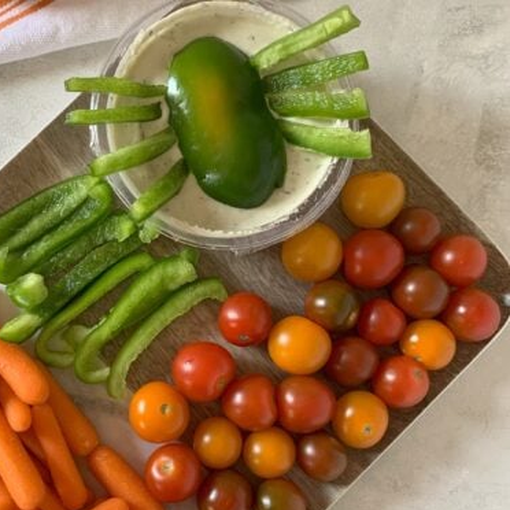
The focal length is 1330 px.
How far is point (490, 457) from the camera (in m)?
0.631
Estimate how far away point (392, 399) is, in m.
0.591
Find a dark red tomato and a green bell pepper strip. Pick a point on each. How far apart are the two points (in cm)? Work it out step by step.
Dark red tomato: pixel (203, 370), depth ≈ 58.6 cm
Green bell pepper strip: pixel (67, 288), depth ≈ 59.6 cm
Offset across the image ≈ 7.0 cm
Depth offset = 59.6 − 58.6 = 1.0 cm
Total distance = √(offset across the image² + depth offset²) = √(7.0² + 1.0²) = 7.1 cm
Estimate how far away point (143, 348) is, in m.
0.603
